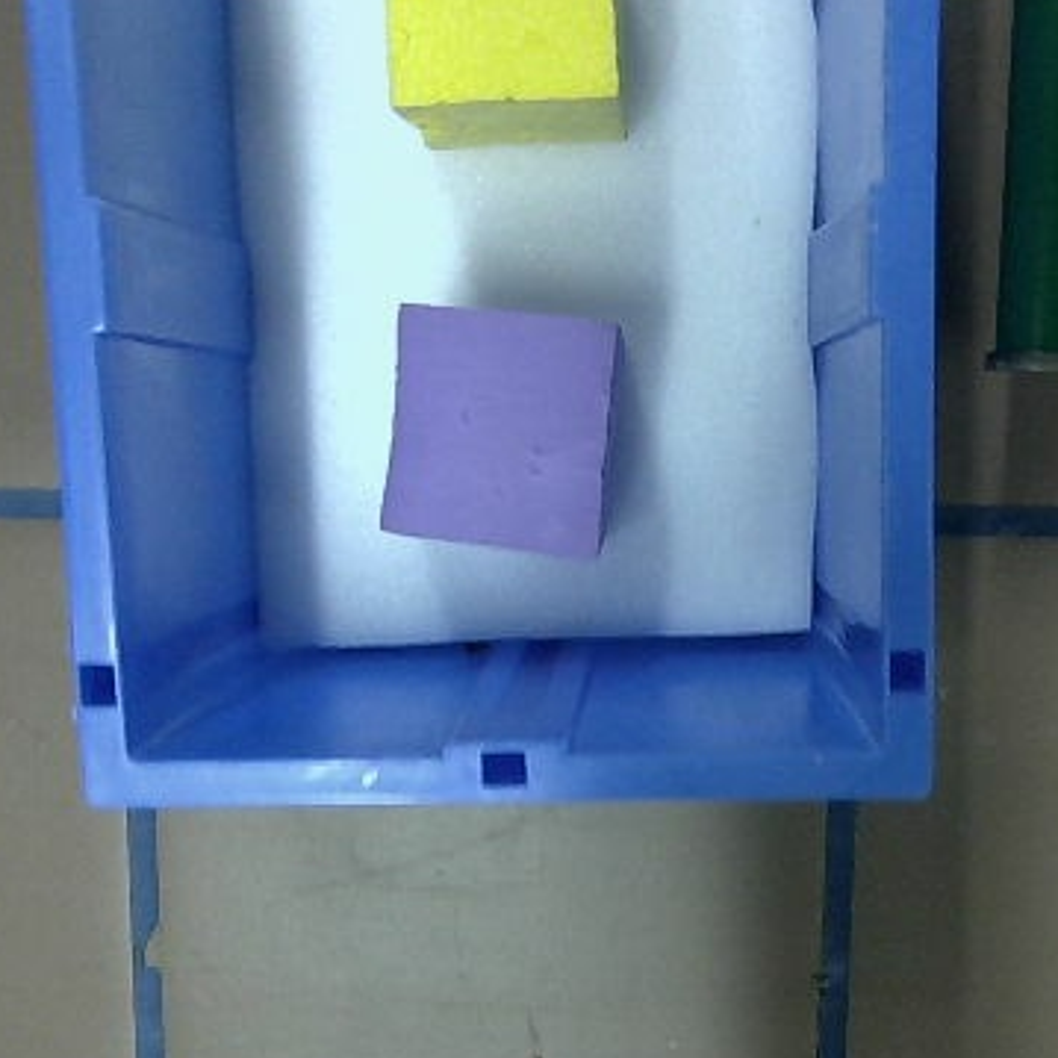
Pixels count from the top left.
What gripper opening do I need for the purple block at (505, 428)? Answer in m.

Roughly 0.06 m.

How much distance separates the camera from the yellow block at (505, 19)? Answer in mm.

Its depth is about 338 mm.

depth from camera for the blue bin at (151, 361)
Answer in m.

Its depth is about 0.34 m.

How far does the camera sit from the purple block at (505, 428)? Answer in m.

0.35 m, roughly.

